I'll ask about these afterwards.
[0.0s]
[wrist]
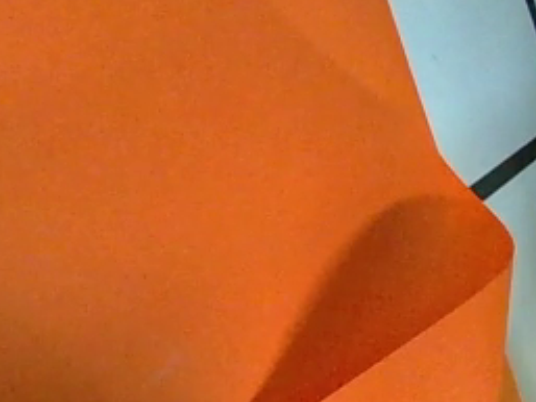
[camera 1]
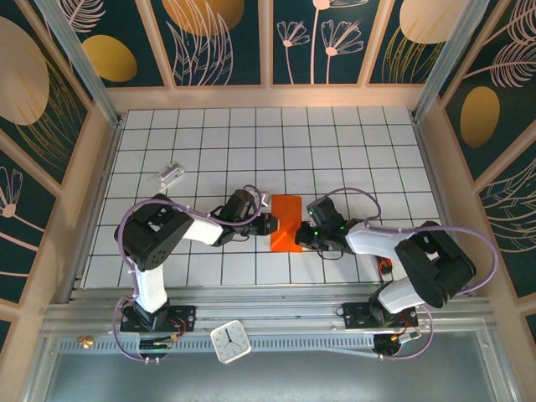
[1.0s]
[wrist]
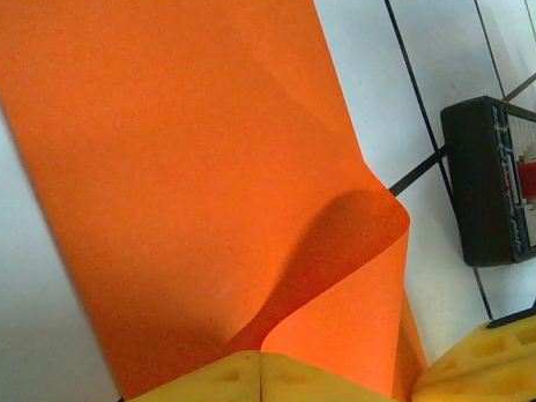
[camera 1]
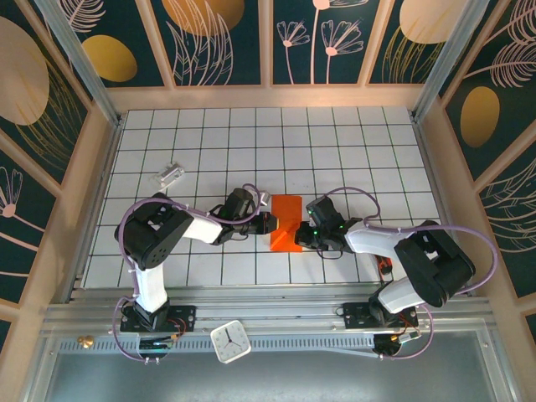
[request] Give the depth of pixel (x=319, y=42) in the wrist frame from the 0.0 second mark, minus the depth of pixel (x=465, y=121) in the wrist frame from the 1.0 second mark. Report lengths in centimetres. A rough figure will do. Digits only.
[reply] -6
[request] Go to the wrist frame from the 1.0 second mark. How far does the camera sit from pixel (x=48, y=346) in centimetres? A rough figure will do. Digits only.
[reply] 7
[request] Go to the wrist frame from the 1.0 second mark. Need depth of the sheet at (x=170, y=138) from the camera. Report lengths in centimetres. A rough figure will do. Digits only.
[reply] 10
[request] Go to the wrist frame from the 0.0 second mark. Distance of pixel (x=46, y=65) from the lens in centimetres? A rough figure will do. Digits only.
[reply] 9
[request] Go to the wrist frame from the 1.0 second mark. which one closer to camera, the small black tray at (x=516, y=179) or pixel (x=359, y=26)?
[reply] pixel (x=359, y=26)
